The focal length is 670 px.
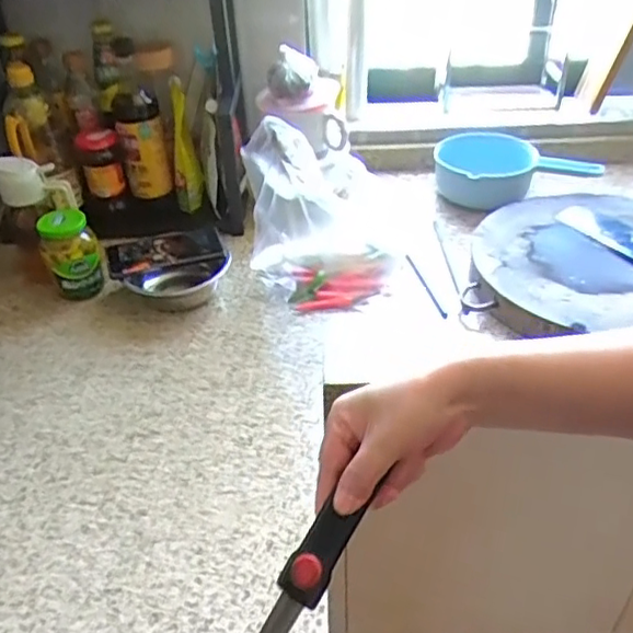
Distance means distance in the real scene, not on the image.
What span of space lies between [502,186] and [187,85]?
1.772 feet

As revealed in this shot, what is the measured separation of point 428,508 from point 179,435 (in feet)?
1.987

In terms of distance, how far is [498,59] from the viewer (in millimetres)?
948

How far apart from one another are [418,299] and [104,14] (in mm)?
682

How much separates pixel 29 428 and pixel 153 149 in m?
0.480

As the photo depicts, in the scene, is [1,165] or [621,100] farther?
[621,100]

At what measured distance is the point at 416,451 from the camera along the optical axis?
44.6 cm

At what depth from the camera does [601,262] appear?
35.93 inches

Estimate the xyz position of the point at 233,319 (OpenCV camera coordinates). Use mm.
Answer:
(-113, 4, 909)

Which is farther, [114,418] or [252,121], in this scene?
[252,121]

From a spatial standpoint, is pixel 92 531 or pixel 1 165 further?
pixel 1 165

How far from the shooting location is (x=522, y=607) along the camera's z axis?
1.262 metres

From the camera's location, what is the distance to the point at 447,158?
1172 mm

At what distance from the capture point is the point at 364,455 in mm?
432

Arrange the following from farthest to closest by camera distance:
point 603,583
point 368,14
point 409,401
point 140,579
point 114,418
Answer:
point 603,583, point 368,14, point 114,418, point 140,579, point 409,401

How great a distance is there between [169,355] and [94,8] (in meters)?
0.615

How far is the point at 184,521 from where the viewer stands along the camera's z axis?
66.2 centimetres

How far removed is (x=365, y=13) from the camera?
3.546ft

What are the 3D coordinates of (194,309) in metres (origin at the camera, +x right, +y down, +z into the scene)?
(-0.170, -0.010, 0.926)

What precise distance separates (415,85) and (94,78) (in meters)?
0.560

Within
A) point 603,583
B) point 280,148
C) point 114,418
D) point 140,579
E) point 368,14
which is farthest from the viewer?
point 603,583

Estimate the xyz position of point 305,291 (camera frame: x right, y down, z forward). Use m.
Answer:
(-0.016, -0.033, 0.905)

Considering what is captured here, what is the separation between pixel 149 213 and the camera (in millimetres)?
1081
